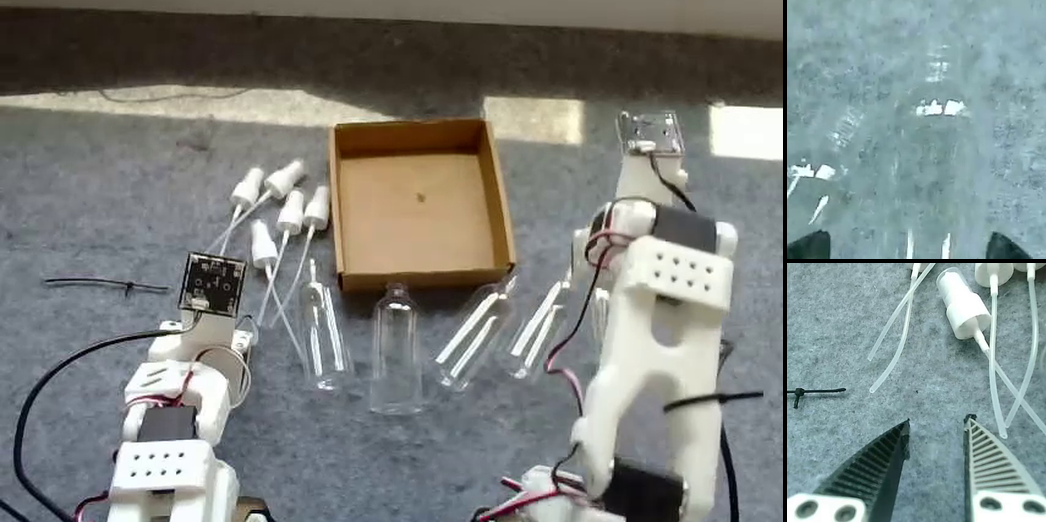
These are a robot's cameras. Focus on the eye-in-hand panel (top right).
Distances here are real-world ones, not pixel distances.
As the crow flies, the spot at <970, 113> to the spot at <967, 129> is 7 millimeters.
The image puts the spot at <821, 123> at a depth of 199 millimeters.
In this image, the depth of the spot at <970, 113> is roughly 208 millimeters.
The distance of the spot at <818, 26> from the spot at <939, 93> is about 57 millimeters.
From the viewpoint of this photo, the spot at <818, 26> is 198 millimeters away.
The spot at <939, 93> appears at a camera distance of 206 millimeters.
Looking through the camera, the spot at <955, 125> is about 207 millimeters away.
